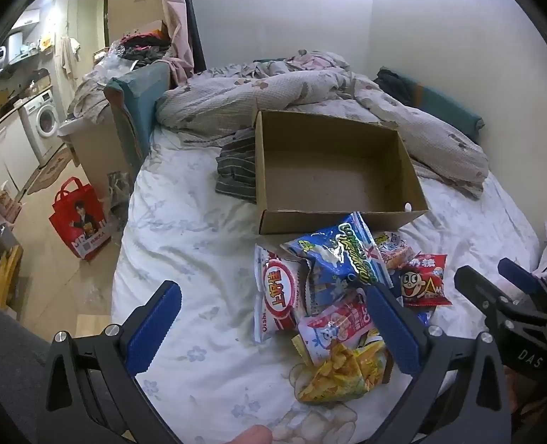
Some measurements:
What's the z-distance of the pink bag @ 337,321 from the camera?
0.227m.
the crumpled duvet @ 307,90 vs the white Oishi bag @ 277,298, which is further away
The crumpled duvet.
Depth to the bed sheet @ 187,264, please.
0.294m.
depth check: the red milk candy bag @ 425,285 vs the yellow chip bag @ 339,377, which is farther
The red milk candy bag.
